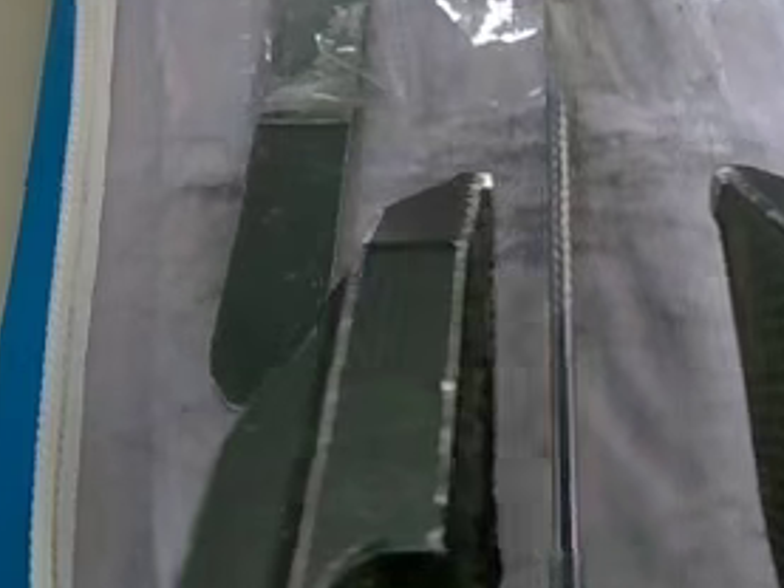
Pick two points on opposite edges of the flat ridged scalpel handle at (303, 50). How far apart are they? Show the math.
True size ≈ 1.1 cm
Endpoints: (270, 44), (362, 61)
Size in the image = √((362 - 270)² + (61 - 44)²) = 94 px
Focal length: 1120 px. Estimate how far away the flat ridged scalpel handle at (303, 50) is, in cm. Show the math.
Depth = focal length · true size / size in the image = 1120 · 1.1 / 94 = 13.1 cm
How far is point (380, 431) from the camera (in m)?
0.06
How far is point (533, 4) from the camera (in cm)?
14.2
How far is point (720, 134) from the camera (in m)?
0.13
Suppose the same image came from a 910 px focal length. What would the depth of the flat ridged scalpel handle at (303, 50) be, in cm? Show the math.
Depth = focal length · true size / size in the image = 910 · 1.1 / 94 = 10.6 cm
